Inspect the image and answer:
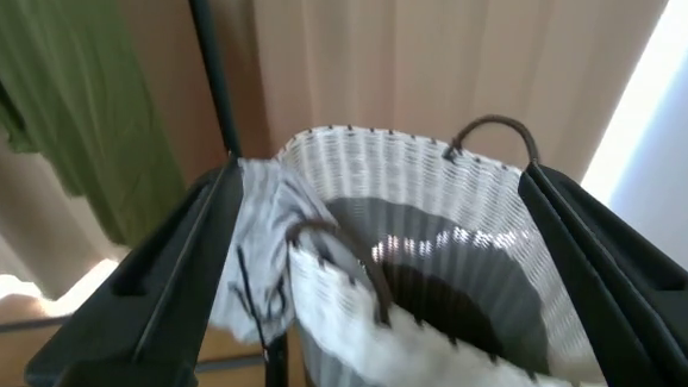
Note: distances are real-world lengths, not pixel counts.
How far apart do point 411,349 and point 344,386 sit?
0.173 m

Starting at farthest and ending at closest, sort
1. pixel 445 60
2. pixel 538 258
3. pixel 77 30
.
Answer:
1. pixel 445 60
2. pixel 538 258
3. pixel 77 30

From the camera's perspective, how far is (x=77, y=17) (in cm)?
31.9

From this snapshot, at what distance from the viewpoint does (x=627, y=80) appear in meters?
0.781

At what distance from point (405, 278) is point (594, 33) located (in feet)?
1.960

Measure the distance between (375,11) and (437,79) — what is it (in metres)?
0.198

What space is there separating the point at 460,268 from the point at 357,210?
0.724 ft

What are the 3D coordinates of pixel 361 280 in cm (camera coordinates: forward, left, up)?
(38.7, -1.8, -8.7)

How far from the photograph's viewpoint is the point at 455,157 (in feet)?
1.982

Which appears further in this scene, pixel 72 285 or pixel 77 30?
pixel 72 285

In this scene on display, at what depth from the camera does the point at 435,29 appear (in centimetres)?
71.3

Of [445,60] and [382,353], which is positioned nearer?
[382,353]

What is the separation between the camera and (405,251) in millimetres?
766

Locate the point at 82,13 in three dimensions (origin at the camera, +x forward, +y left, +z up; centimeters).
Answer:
(32.2, 21.8, 15.0)

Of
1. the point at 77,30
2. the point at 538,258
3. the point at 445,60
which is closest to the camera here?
the point at 77,30

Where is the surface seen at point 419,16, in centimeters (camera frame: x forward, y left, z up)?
(69.1, -13.9, 32.3)

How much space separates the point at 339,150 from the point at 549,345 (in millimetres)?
439

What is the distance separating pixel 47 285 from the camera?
87.3cm

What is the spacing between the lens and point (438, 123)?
33.69 inches

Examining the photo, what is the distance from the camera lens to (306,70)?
70.7 cm

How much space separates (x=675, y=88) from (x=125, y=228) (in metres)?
0.934

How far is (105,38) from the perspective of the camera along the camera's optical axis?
0.341 m

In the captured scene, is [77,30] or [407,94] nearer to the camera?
[77,30]
